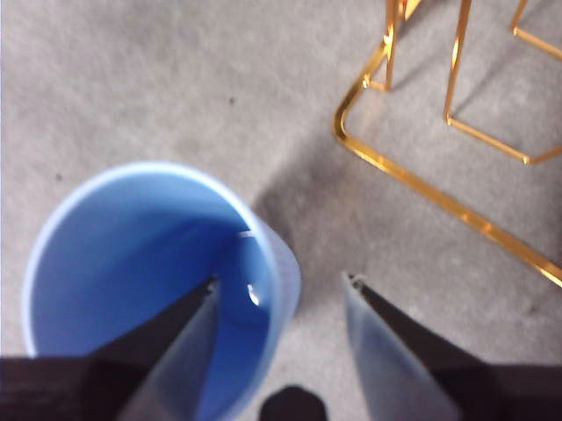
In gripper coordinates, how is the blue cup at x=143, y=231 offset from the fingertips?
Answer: left 5.7 centimeters, up 0.7 centimeters, forward 2.8 centimeters
